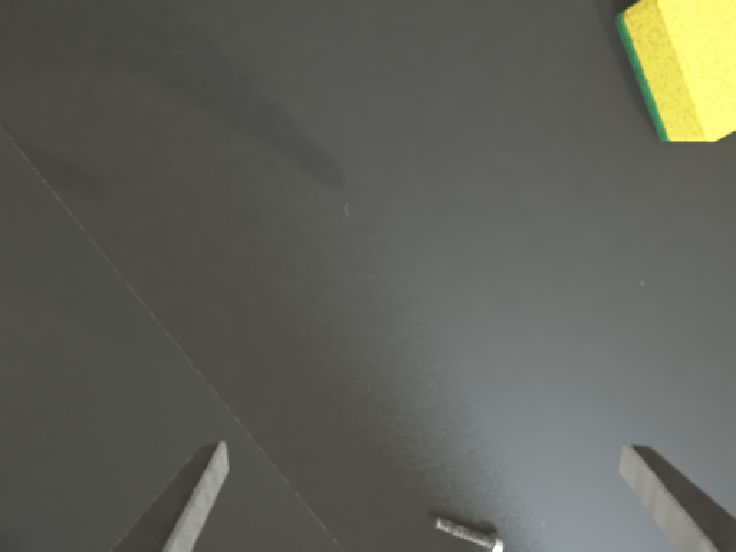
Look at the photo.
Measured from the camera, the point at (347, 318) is 24.7cm away.
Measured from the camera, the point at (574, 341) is 25.4cm away.
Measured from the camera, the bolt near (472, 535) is 28.2cm away.
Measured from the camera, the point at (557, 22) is 20.8cm away.
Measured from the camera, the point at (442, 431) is 26.9cm away.
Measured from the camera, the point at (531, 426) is 26.9cm away.
